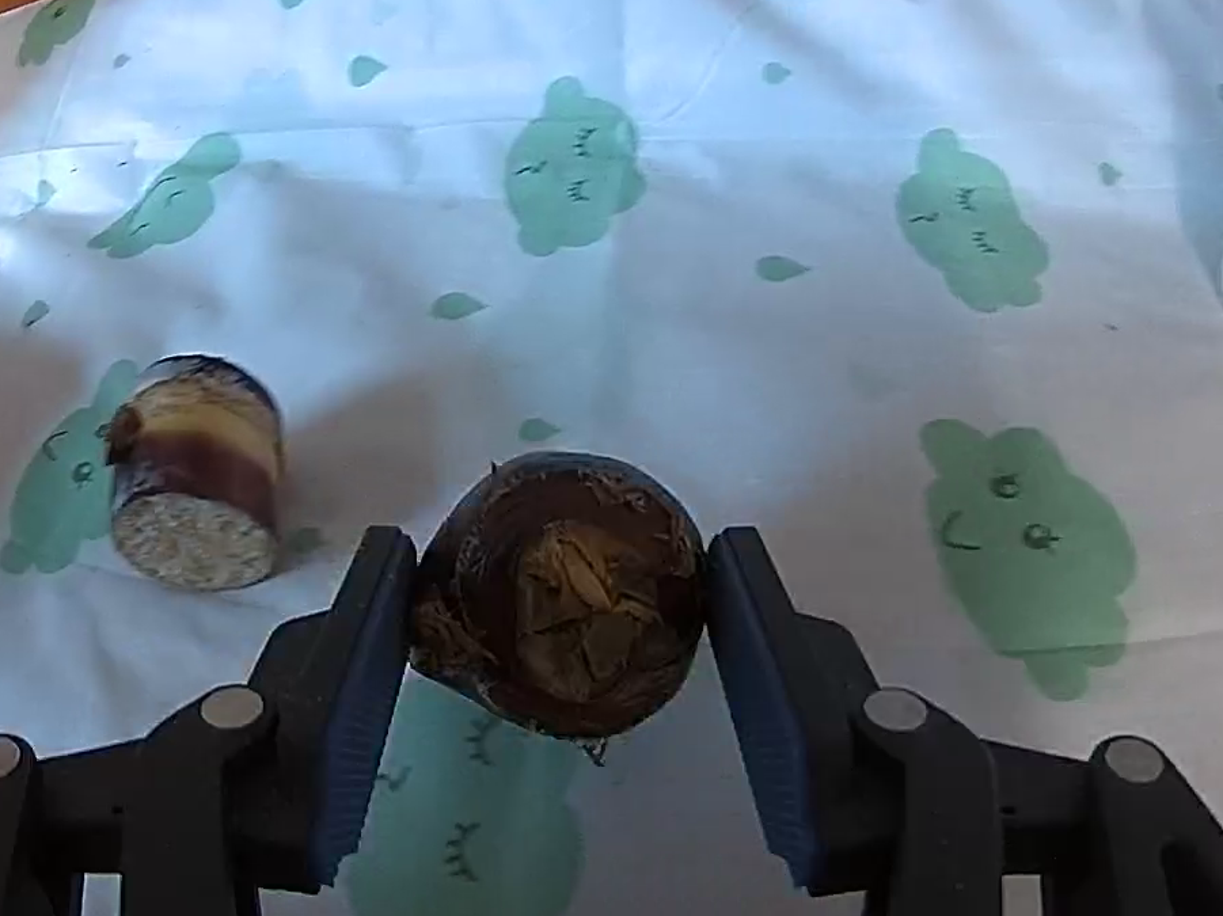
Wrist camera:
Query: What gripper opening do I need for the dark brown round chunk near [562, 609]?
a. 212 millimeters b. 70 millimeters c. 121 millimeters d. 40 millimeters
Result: d.
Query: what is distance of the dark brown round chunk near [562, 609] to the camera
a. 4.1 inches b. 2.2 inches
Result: a.
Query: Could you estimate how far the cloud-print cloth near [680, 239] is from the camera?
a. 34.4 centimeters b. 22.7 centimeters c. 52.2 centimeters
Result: b.
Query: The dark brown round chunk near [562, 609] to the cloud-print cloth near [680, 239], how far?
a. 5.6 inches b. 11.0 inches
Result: a.
